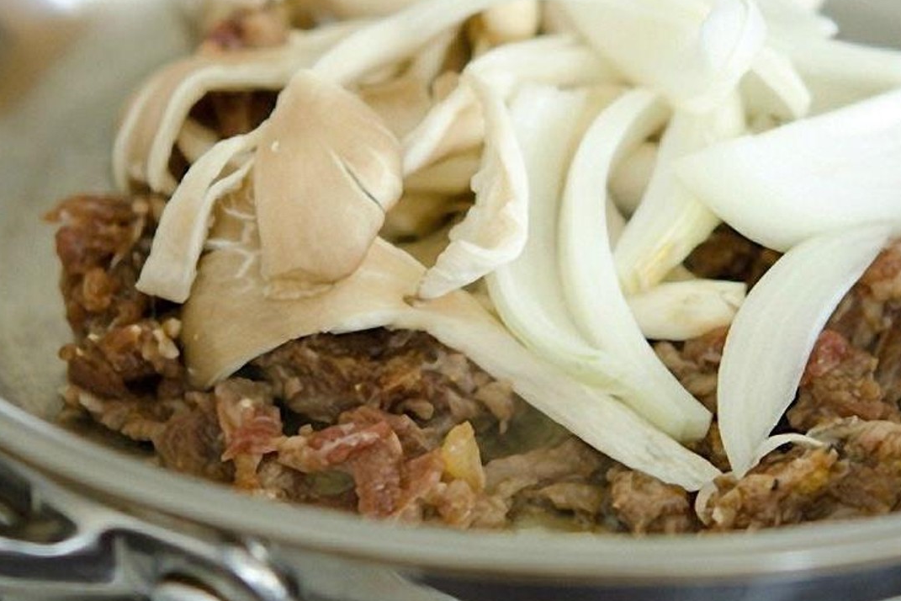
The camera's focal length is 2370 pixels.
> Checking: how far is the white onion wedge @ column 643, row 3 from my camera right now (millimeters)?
approximately 505 mm
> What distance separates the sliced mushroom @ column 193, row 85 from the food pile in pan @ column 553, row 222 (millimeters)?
approximately 85 mm
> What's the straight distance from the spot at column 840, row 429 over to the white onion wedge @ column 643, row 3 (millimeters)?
approximately 106 mm
